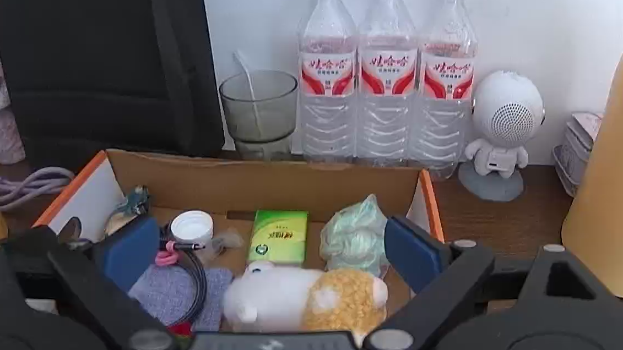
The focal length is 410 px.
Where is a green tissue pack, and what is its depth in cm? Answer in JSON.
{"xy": [279, 234], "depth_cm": 36.4}
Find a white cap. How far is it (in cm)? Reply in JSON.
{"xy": [192, 227], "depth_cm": 38.4}
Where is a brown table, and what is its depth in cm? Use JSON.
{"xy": [520, 212], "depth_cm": 38.3}
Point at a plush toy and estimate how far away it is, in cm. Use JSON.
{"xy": [301, 296], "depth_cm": 26.6}
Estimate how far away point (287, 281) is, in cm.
27.9
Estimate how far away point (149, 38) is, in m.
0.365
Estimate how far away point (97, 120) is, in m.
0.435
